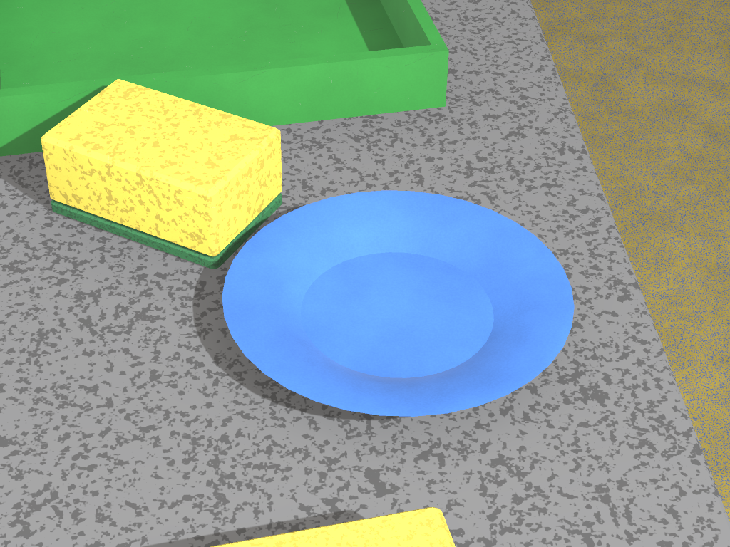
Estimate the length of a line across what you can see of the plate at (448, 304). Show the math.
Physical size ≈ 13.9 cm
Edges: (222, 298), (573, 308)
Apparent size = √((573 - 222)² + (308 - 298)²) = 351 px
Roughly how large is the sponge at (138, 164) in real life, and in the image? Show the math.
Physical size ≈ 10.5 cm
Edges: (43, 135), (276, 208)
Apparent size = √((276 - 43)² + (208 - 135)²) = 244 px
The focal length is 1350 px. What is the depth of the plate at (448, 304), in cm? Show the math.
Depth = focal length · physical size / apparent size = 1350 · 13.9 / 351 = 53.5 cm
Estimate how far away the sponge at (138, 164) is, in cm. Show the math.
Depth = focal length · physical size / apparent size = 1350 · 10.5 / 244 = 58.1 cm
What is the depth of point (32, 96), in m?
0.621
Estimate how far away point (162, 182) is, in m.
0.557
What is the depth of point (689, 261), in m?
1.935
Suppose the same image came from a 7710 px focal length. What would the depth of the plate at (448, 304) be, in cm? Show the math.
Depth = focal length · physical size / apparent size = 7710 · 13.9 / 351 = 305.3 cm
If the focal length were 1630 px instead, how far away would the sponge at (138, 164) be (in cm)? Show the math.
Depth = focal length · physical size / apparent size = 1630 · 10.5 / 244 = 70.1 cm
